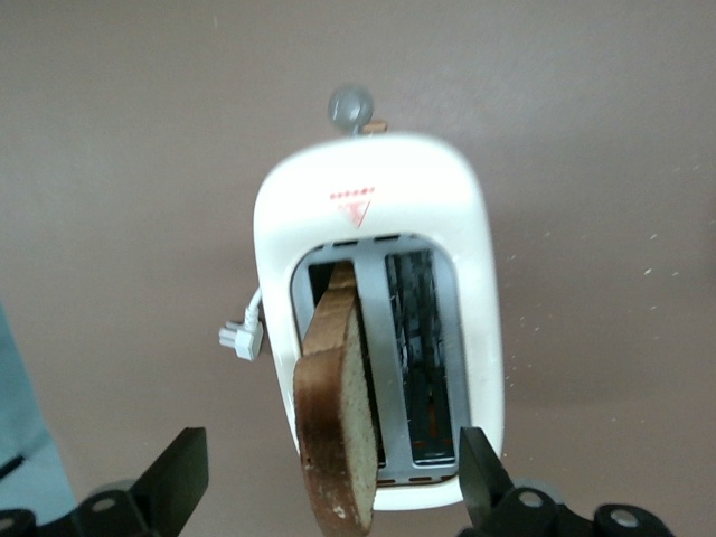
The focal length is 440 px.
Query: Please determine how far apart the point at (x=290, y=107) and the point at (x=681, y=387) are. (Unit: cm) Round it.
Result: 42cm
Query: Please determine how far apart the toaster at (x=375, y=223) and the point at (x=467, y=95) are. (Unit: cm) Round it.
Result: 19cm
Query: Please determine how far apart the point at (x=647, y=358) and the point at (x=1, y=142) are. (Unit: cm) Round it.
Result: 62cm
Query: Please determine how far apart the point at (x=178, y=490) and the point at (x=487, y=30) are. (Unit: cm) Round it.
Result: 36cm
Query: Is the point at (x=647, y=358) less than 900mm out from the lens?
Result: Yep
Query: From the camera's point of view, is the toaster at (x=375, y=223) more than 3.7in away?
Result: Yep
